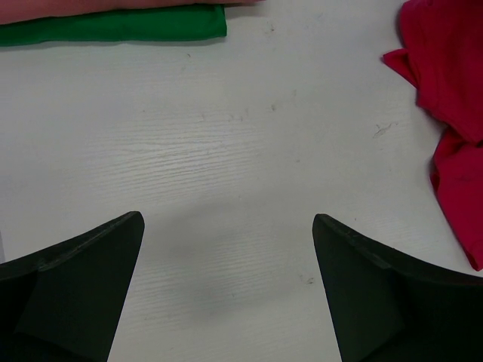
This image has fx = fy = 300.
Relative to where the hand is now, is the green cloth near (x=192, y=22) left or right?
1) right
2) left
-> 2
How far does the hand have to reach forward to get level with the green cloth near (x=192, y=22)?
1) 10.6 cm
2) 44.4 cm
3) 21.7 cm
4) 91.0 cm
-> 3
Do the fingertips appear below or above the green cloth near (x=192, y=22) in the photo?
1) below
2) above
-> 1
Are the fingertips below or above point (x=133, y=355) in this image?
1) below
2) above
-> 2
